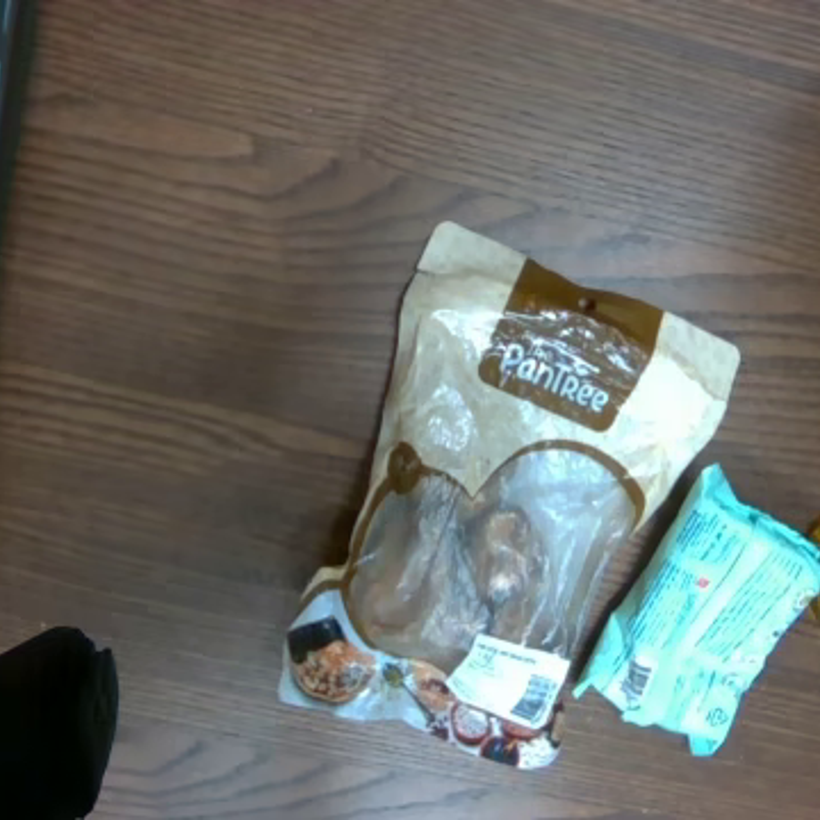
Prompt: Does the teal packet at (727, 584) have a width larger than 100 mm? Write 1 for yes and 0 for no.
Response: 0

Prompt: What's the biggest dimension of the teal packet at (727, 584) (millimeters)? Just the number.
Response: 115

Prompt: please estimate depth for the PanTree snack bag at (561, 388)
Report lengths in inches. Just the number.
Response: 13.1

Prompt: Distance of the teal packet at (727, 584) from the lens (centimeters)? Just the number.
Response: 33.6

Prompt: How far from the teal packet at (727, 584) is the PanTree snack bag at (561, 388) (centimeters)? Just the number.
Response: 11.7

